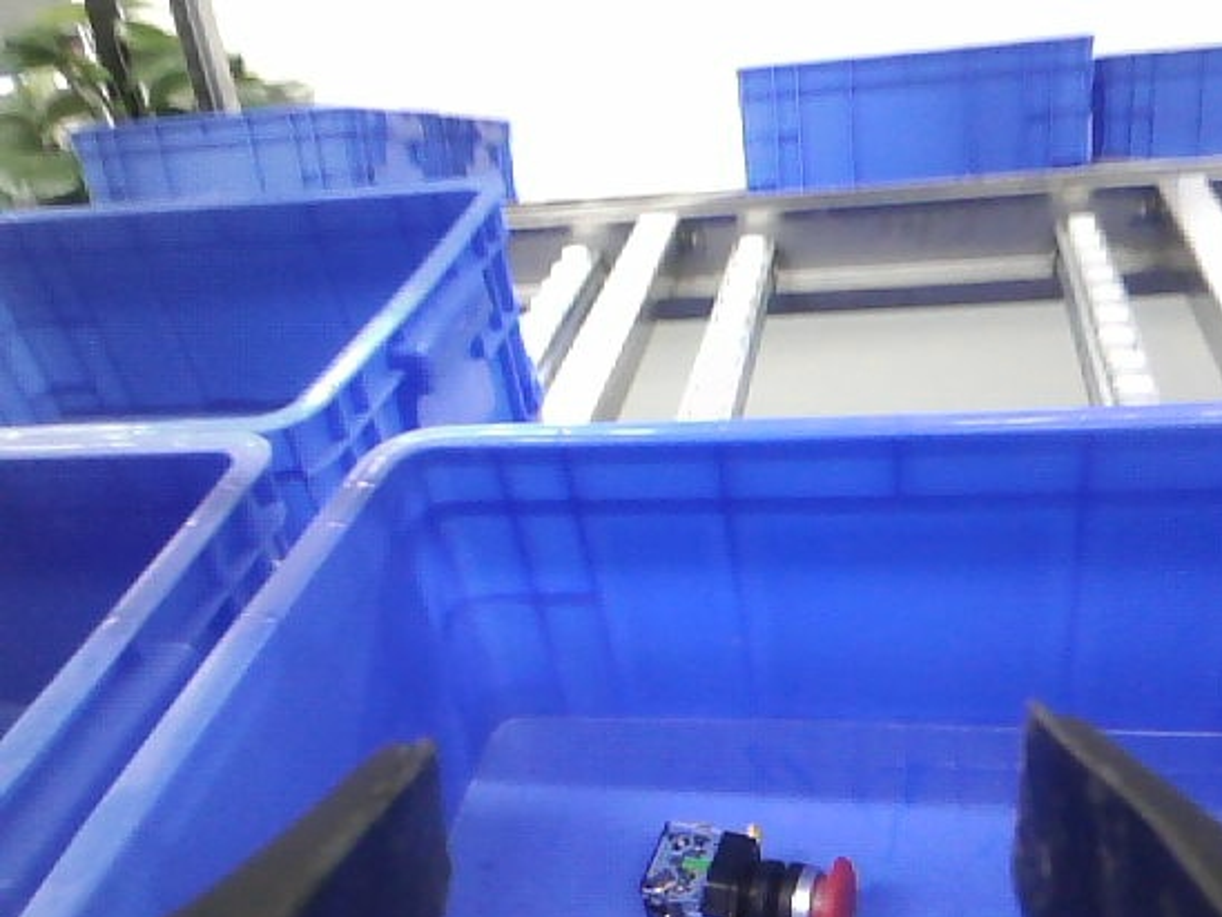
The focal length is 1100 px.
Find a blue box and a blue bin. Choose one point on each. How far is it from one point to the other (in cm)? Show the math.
Blue box: pixel (1009, 105), depth ≈ 134.7 cm
Blue bin: pixel (794, 630), depth ≈ 48.1 cm
Gap across the image ≈ 63.7 cm
Depth gap = 134.7 - 48.1 = 86.6 cm
Straight-line distance = √(gap across the image² + depth gap²) = √(63.7² + 86.6²) = 107.5 cm
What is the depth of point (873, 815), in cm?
47.1
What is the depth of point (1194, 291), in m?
0.902
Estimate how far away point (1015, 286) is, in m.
1.044
